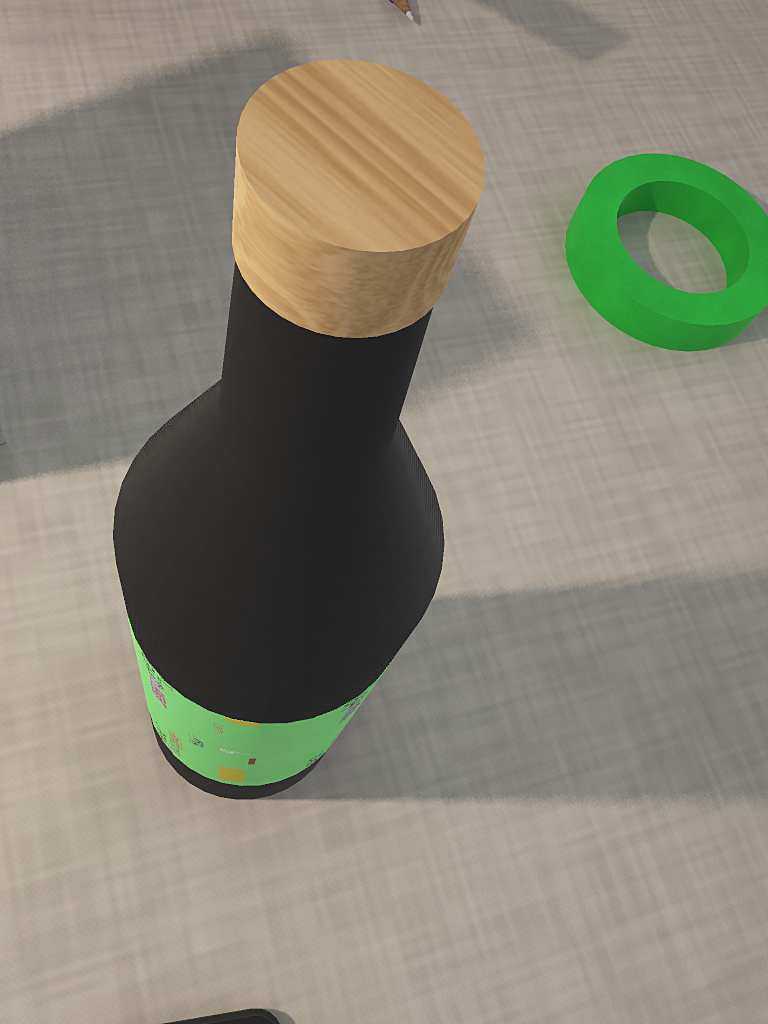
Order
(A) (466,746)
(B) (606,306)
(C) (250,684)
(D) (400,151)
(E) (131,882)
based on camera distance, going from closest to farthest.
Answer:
(D) (400,151) < (C) (250,684) < (E) (131,882) < (A) (466,746) < (B) (606,306)

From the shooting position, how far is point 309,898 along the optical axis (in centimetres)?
35.5

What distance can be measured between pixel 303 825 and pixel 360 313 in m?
0.292

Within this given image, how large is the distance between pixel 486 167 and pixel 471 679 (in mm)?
296

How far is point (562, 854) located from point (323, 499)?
27.2cm

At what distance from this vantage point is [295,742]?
0.262m

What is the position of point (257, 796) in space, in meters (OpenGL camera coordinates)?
(-0.049, -0.110, -0.360)

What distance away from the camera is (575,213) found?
1.668 feet

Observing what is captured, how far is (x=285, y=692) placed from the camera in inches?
7.92

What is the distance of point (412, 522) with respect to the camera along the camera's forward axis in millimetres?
189

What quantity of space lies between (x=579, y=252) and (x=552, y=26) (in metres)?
0.192

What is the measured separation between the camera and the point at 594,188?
1.648ft

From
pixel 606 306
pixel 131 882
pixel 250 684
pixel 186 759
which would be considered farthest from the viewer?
pixel 606 306

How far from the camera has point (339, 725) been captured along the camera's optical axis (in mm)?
275

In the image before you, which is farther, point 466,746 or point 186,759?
point 466,746

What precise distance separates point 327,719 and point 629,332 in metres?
0.325

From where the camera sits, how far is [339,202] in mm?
107

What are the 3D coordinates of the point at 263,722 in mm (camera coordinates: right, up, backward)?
(-30, -52, -230)

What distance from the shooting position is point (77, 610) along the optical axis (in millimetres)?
384

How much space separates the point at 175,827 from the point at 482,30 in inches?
19.37

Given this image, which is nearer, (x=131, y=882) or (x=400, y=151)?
(x=400, y=151)

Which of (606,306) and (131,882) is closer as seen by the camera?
(131,882)

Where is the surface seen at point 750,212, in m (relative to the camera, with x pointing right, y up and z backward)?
(0.204, 0.166, -0.516)
